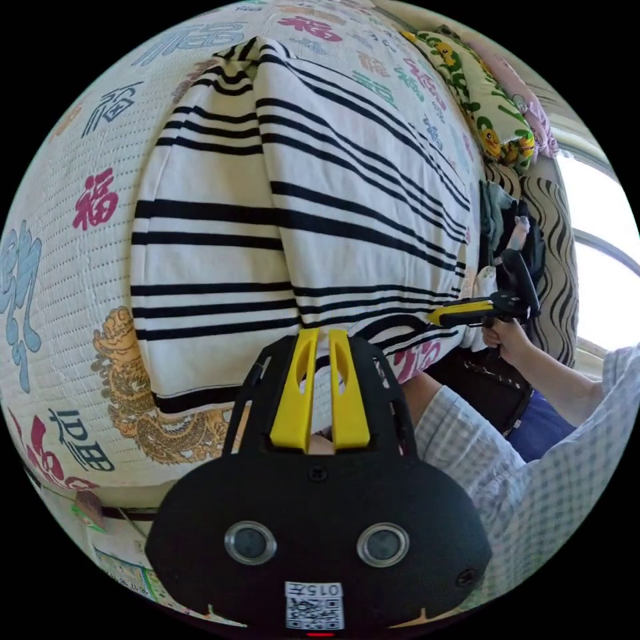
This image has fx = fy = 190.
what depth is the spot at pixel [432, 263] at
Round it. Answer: About 24 cm
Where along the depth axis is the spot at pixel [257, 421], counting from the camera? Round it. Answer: About 7 cm
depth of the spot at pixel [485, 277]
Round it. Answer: About 46 cm
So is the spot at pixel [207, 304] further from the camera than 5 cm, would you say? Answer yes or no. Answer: Yes
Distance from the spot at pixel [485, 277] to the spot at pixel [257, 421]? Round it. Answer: About 72 cm
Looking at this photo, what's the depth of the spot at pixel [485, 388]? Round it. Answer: About 57 cm
